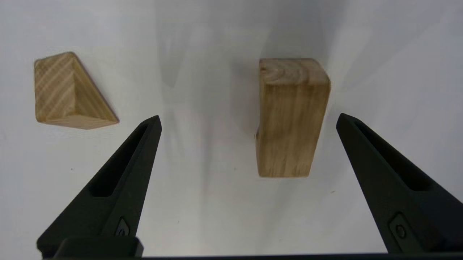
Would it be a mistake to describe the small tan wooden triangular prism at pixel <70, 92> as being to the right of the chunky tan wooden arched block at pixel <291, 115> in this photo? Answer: Yes.
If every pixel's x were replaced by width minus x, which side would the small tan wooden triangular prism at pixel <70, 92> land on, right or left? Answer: Right.
